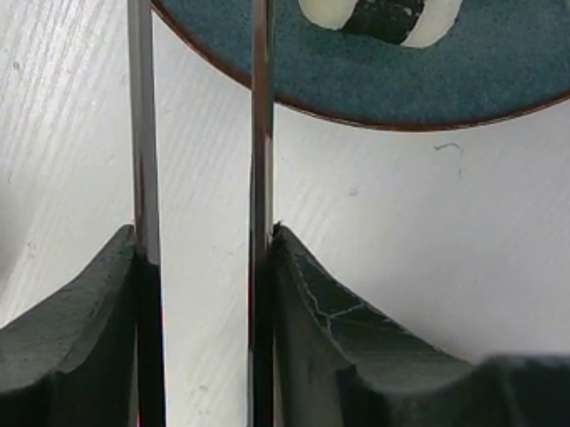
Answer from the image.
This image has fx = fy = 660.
Query: After the wrist spins the camera 180 degrees about its viewing axis, where does the blue plate at [525, 49] appear, right or left?
Result: left
Query: If a marble started at the blue plate at [525, 49] and rolled straight toward the right edge of the photo, would it cross the photo's centre line?
Result: no
